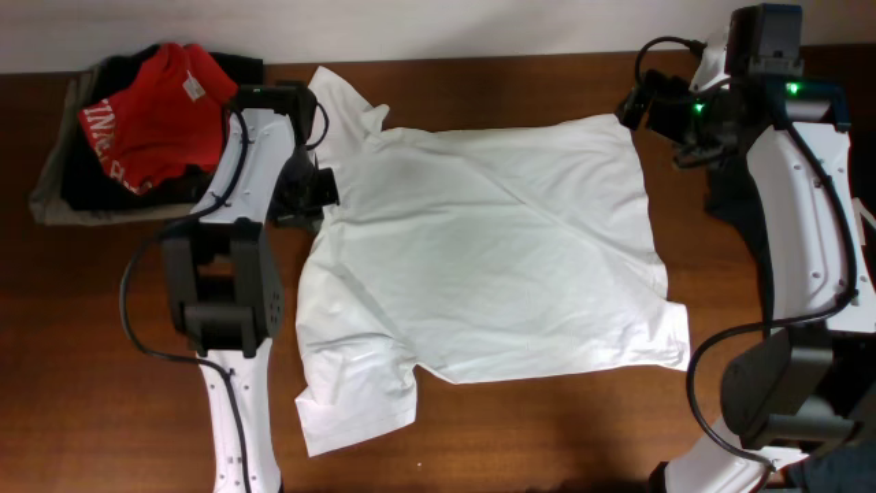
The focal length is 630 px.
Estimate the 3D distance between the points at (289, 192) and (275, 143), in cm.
16.2
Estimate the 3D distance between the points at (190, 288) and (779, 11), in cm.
60.2
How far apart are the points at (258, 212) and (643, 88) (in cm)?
44.5
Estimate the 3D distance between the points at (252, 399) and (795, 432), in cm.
48.7
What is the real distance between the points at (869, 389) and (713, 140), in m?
0.307
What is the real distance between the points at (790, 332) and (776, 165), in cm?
15.1
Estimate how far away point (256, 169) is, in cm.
63.0
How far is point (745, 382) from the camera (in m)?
0.498
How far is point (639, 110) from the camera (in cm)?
71.7
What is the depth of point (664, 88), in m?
0.697
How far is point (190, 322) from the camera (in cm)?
59.5
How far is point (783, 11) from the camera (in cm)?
57.5
